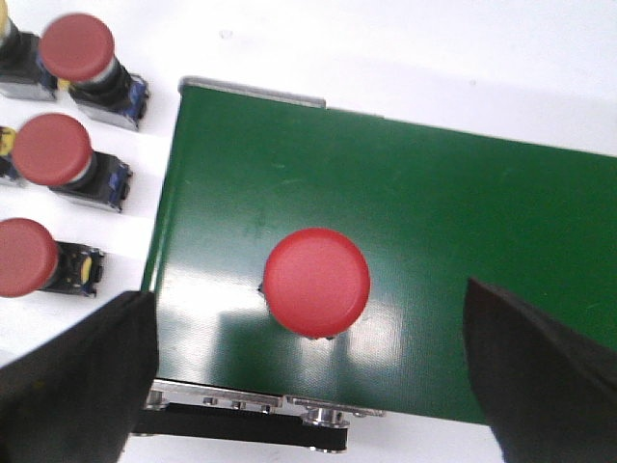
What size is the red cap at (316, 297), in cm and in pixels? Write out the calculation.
Physical size ≈ 3.9 cm
Edges: (316, 228), (316, 337)
Size in pixels = 337 - 228 = 109 px
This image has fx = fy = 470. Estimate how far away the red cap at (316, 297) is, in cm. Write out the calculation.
Depth = focal length * physical size / size in pixels = 470 * 3.9 / 109 = 16.8 cm
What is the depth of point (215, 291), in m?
0.234
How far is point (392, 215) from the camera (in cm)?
24.9
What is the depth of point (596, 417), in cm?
7.0
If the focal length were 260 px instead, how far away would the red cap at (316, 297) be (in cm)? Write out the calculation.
Depth = focal length * physical size / size in pixels = 260 * 3.9 / 109 = 9.3 cm
